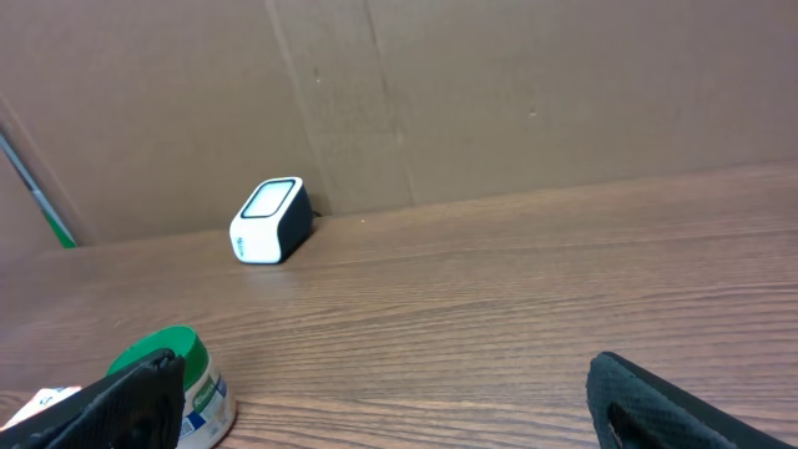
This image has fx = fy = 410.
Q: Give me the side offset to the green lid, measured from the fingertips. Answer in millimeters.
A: left: 173
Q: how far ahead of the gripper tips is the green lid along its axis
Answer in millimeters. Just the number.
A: 177
